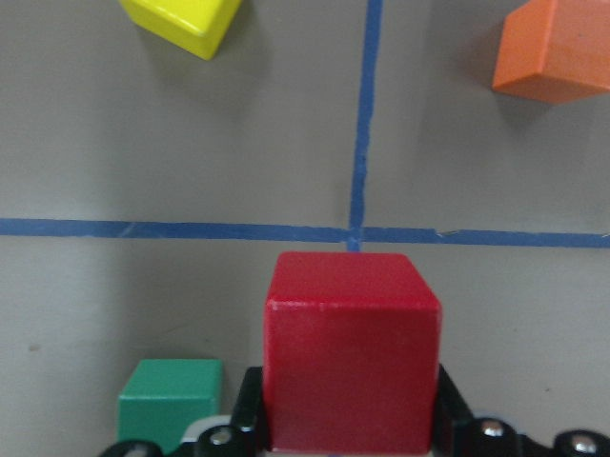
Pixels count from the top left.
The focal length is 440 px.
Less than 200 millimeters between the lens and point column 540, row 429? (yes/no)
No
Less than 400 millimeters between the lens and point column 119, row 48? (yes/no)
Yes
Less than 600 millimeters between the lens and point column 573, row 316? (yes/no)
Yes
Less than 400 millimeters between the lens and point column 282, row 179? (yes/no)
Yes
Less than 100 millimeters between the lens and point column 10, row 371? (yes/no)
No
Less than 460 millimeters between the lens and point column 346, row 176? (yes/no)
Yes
